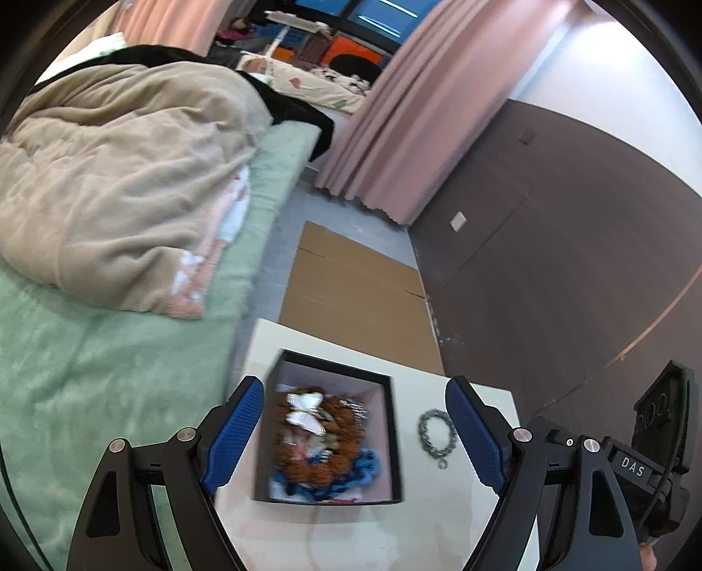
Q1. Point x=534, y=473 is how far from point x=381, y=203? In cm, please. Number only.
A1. 170

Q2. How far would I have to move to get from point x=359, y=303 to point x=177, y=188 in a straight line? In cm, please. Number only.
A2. 86

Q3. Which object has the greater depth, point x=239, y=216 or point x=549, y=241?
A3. point x=549, y=241

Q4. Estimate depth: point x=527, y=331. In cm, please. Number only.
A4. 76

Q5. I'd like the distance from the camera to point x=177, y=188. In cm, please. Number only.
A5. 27

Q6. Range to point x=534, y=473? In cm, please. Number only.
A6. 5

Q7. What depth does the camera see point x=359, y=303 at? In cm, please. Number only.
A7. 108

